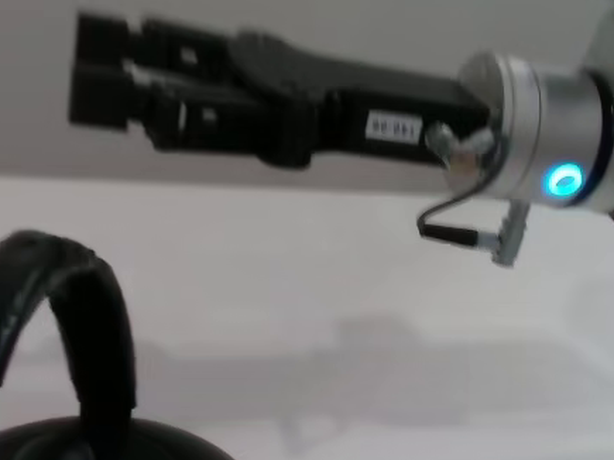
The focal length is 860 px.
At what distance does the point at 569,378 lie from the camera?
18.93 inches

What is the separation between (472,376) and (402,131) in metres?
0.188

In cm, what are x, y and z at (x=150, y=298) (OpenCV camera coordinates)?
(-9.4, 4.1, 52.6)

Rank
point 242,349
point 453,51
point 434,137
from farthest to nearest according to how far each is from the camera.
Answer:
point 453,51 → point 242,349 → point 434,137

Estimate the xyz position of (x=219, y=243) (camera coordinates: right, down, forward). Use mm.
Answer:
(-60, 9, 591)

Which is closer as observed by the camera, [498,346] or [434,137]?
[434,137]

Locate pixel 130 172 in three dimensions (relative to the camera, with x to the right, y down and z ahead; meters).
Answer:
(-0.177, -0.058, 0.877)

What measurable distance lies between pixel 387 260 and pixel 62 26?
40.2 centimetres

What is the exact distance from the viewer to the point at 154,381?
0.454 metres

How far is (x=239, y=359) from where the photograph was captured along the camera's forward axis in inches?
18.73

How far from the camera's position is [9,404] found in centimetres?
43.1

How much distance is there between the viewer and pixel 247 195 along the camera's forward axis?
66.3cm

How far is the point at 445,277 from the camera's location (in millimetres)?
569

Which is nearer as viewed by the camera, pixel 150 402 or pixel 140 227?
pixel 150 402

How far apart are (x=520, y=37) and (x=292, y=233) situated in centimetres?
40.5

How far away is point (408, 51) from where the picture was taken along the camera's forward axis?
865 mm

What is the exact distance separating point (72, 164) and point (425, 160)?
1.913 ft

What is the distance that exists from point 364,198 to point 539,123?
0.336 meters

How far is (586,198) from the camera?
0.360 metres

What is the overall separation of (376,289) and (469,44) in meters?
0.412

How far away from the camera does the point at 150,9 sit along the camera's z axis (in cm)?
79.9

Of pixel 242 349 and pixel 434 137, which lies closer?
pixel 434 137

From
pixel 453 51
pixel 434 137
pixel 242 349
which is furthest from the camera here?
pixel 453 51
